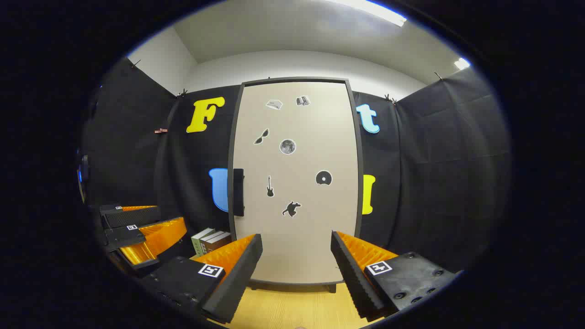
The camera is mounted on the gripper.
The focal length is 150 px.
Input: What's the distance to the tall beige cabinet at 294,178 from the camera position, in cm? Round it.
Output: approximately 39 cm
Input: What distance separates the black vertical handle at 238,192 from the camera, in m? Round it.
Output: approximately 0.36 m
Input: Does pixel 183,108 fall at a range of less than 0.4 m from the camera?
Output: nope
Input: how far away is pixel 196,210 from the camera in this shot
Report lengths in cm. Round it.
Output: approximately 82 cm
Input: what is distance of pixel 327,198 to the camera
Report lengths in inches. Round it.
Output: approximately 15 in
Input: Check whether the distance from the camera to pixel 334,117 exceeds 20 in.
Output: nope
